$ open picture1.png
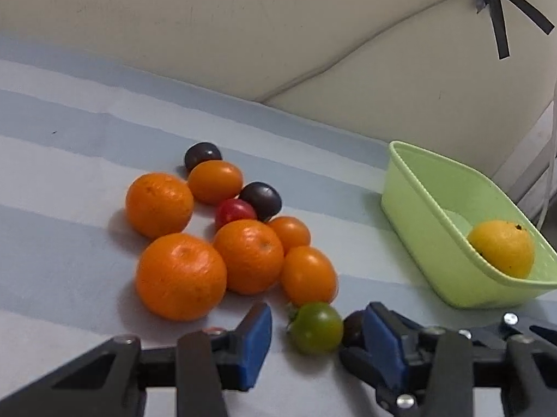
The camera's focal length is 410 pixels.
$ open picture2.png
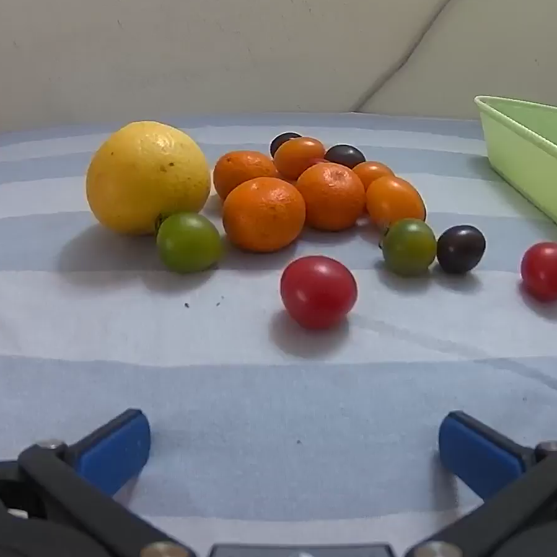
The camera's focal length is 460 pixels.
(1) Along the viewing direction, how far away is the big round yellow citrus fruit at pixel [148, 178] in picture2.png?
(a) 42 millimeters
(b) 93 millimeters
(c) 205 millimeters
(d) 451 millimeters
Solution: c
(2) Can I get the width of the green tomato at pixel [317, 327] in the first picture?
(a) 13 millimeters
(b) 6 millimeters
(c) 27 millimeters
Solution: c
